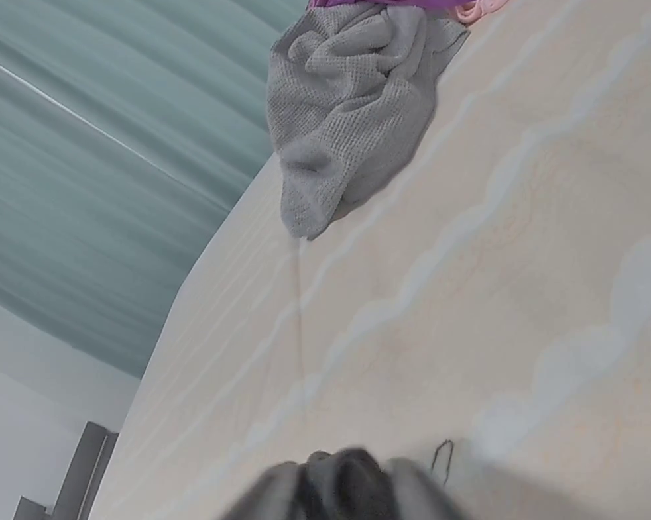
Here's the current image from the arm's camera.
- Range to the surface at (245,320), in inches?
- I'd estimate 13.2 inches.
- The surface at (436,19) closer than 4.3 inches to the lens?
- no
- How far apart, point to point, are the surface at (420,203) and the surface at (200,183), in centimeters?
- About 157.2 centimeters.
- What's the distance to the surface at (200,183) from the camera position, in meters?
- The surface at (200,183) sits about 1.574 meters away.
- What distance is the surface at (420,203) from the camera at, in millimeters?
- About 179 millimeters from the camera.
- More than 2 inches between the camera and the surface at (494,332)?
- yes
